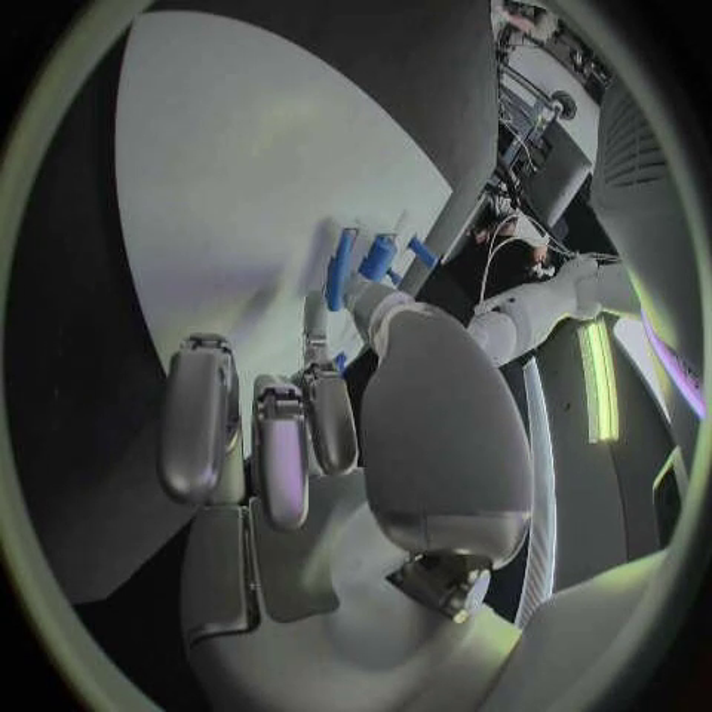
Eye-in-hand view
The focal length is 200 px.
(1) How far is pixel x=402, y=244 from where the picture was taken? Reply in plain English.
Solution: 24 cm or so.
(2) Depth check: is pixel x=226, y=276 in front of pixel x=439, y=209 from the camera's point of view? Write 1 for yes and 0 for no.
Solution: 1
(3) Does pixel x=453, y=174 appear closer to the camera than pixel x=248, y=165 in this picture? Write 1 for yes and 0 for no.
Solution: 0
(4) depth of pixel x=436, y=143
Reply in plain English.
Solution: The camera is 15 cm from pixel x=436, y=143.
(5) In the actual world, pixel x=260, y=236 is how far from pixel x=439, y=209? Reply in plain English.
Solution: Just about 31 cm.
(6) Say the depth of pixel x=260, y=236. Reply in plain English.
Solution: 9 cm from the camera.
